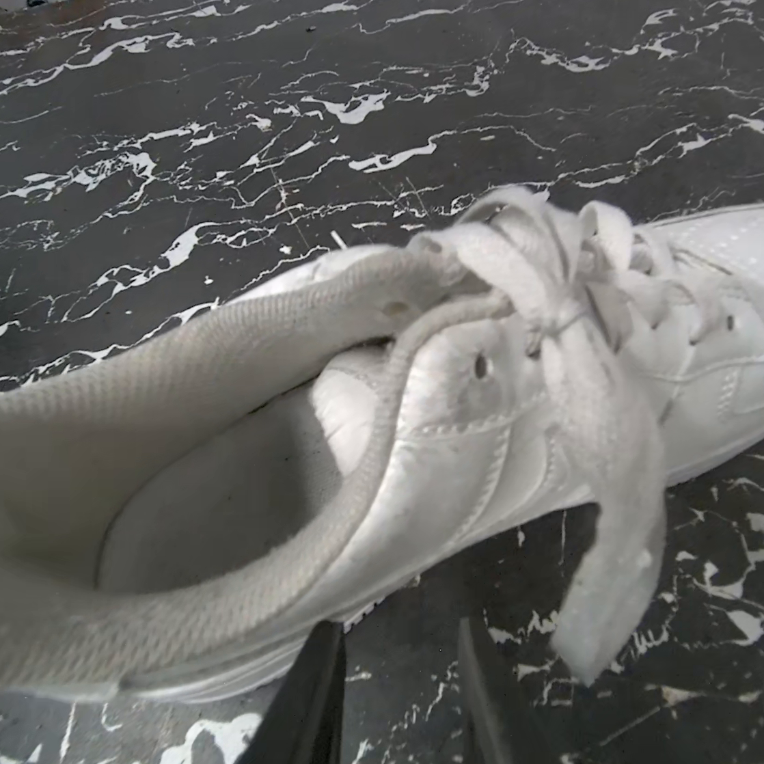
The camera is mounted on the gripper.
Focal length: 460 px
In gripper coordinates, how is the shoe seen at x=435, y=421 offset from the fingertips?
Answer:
5 millimeters to the right / 45 millimeters up / 8 millimeters forward
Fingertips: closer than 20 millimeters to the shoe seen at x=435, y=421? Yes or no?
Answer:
no
